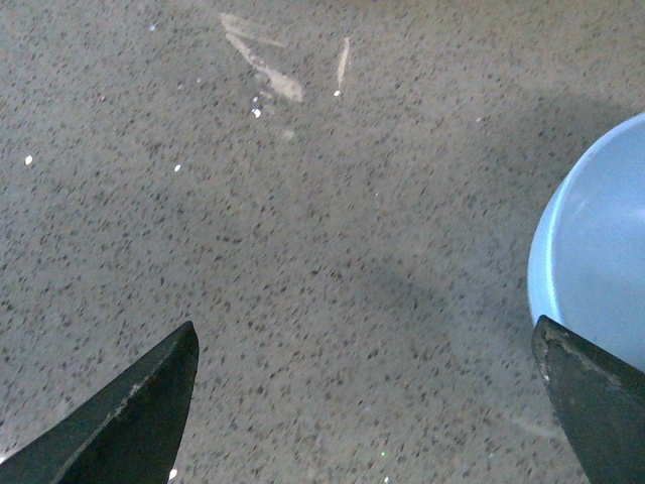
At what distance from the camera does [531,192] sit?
0.200 metres

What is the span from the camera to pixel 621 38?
22.9cm

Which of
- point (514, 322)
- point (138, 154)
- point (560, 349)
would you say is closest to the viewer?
point (560, 349)

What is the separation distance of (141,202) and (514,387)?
194mm

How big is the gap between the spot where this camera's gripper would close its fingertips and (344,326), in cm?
8.1

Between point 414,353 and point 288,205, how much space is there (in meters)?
0.091

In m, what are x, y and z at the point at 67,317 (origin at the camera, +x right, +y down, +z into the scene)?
(-0.116, 0.032, 0.182)

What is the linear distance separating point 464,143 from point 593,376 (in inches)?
6.03

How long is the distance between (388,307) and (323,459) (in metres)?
0.070

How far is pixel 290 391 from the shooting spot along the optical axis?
17.4 centimetres

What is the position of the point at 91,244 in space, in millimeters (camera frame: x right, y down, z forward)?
(-111, -2, 192)

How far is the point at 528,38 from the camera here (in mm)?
229

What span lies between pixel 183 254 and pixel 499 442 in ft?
0.533

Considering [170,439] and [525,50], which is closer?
[170,439]

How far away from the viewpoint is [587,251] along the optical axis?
18.0cm

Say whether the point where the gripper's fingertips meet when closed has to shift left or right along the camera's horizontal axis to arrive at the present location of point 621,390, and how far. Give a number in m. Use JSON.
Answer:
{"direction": "right", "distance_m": 0.046}

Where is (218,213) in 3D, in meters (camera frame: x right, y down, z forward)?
(-0.051, -0.017, 0.196)

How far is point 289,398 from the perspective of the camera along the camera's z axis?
17.3cm

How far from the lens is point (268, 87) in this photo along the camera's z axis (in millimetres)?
218

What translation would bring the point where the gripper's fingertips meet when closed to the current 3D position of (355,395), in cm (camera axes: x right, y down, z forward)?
(0.5, 4.2, 7.2)

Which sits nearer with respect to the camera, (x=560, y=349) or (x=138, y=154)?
(x=560, y=349)

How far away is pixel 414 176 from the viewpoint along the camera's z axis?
0.203 m

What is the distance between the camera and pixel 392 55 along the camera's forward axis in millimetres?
224

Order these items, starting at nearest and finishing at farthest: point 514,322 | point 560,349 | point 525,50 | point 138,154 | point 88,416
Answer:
point 88,416
point 560,349
point 514,322
point 138,154
point 525,50

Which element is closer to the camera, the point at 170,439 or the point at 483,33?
the point at 170,439

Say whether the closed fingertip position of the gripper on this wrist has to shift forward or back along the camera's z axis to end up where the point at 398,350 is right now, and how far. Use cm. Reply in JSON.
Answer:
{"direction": "forward", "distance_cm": 7.7}

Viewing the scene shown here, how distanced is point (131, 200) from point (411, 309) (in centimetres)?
14.5
